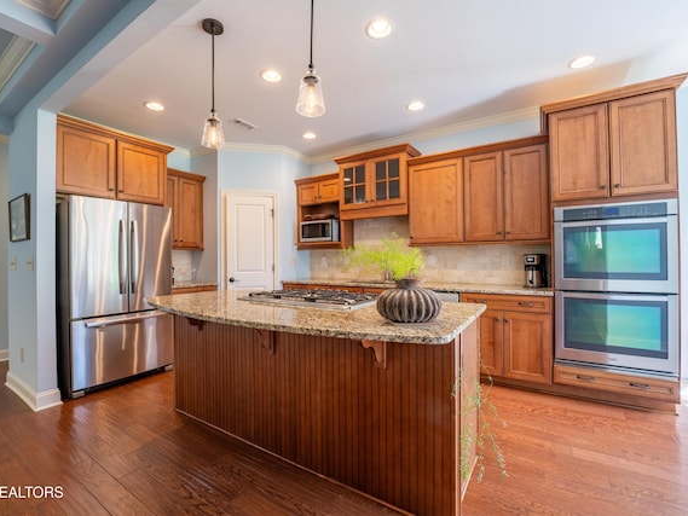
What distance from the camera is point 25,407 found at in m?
2.60

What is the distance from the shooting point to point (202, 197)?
444 cm

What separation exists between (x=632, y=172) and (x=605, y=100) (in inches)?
24.5

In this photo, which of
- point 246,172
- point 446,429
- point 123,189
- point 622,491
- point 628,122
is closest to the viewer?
point 446,429

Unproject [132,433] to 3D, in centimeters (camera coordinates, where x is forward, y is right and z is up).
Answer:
(220, -147, -122)

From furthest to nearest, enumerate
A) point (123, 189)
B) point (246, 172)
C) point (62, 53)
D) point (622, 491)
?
point (246, 172)
point (123, 189)
point (62, 53)
point (622, 491)

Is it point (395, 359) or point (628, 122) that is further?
point (628, 122)

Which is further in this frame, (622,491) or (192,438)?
(192,438)

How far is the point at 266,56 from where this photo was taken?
95.7 inches

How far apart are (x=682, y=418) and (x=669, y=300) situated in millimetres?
880

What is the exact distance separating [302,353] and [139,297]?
234cm

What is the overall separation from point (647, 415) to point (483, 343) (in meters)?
1.23

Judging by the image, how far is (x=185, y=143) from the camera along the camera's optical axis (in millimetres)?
4315

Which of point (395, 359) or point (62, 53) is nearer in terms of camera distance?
point (395, 359)

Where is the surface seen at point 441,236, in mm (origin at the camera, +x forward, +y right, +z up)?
(3628, 1106, 246)

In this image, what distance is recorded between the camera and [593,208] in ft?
8.77

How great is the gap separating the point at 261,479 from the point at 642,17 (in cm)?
365

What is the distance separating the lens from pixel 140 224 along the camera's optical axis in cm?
324

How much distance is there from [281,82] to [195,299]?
199 cm

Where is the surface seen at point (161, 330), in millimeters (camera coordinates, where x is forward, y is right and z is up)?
(3417, -1960, -778)

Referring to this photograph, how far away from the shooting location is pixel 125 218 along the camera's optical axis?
123 inches

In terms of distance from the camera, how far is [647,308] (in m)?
2.50

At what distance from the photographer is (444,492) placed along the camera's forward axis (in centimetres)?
140
